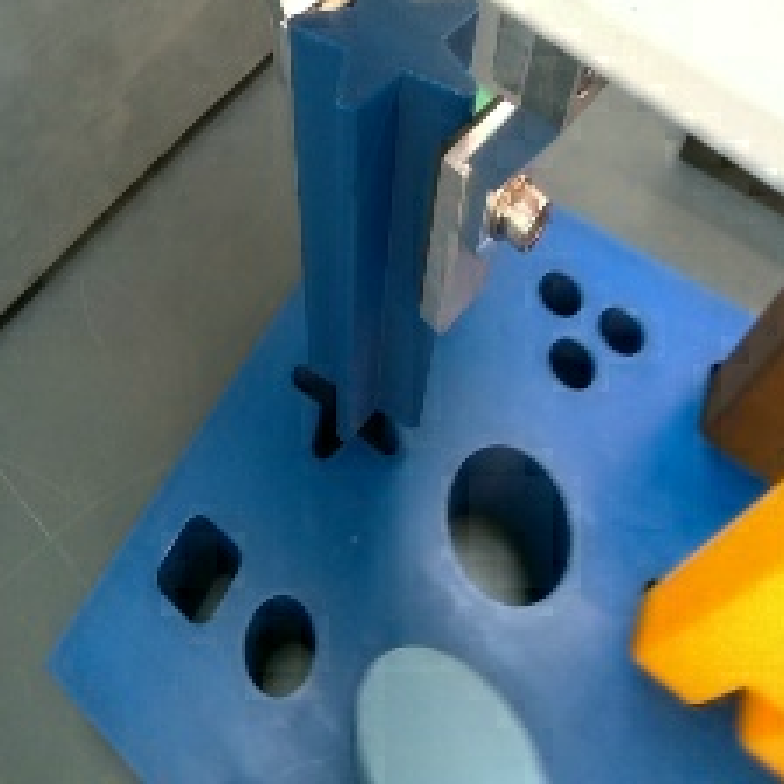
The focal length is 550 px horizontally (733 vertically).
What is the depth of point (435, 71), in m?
0.113
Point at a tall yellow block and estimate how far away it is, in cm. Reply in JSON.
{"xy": [733, 617], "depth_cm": 13.1}
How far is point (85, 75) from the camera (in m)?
0.302
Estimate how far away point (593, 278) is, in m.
0.235
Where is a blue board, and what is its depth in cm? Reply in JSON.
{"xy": [358, 540], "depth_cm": 18.4}
